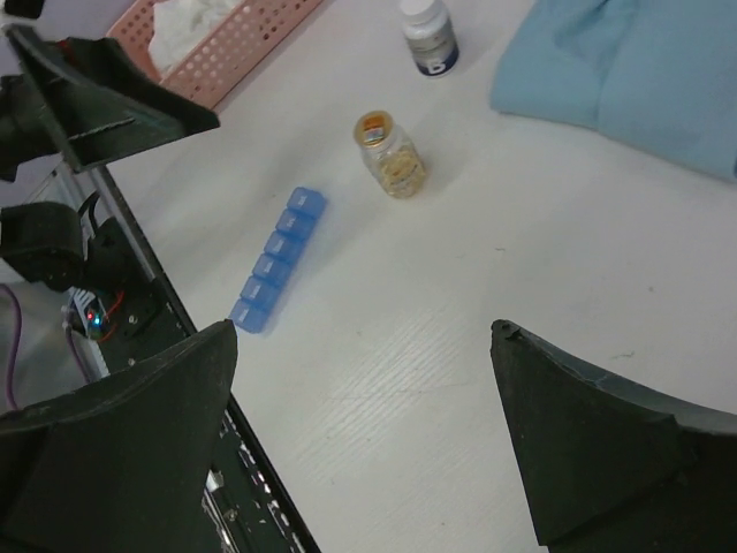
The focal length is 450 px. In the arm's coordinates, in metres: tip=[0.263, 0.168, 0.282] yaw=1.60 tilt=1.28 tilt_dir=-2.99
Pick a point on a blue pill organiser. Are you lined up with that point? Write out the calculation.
Blue pill organiser: at (261, 290)
Where the gripper would land if it went straight down: (481, 402)
Gap right in the picture: about -0.220 m
Gap up in the picture: about 0.123 m
Picture right, in the arm's axes = (cos(yaw), sin(yaw)) = (cos(1.60), sin(1.60)) = (-0.029, 1.000)
Picture up, in the arm's axes = (-sin(yaw), cos(yaw)) = (-1.000, -0.029)
Move = gap right * picture right + gap up * picture up = -0.220 * (-0.029, 1.000) + 0.123 * (-1.000, -0.029) = (-0.117, -0.224) m
Target = tip + move = (0.263, 0.168) + (-0.117, -0.224) = (0.146, -0.056) m
Length of the move = sqrt((-0.117)^2 + (-0.224)^2) = 0.253 m
Lined up (within 0.02 m)? 0.253 >= 0.02, so no
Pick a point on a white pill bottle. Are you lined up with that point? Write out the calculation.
White pill bottle: at (426, 17)
Where the gripper would land if it went straight down: (481, 402)
Gap right in the picture: about -0.008 m
Gap up in the picture: about 0.364 m
Picture right, in the arm's axes = (cos(yaw), sin(yaw)) = (cos(1.60), sin(1.60)) = (-0.029, 1.000)
Picture up, in the arm's axes = (-sin(yaw), cos(yaw)) = (-1.000, -0.029)
Move = gap right * picture right + gap up * picture up = -0.008 * (-0.029, 1.000) + 0.364 * (-1.000, -0.029) = (-0.364, -0.019) m
Target = tip + move = (0.263, 0.168) + (-0.364, -0.019) = (-0.101, 0.149) m
Length of the move = sqrt((-0.364)^2 + (-0.019)^2) = 0.364 m
Lined up (within 0.02 m)? 0.364 >= 0.02, so no
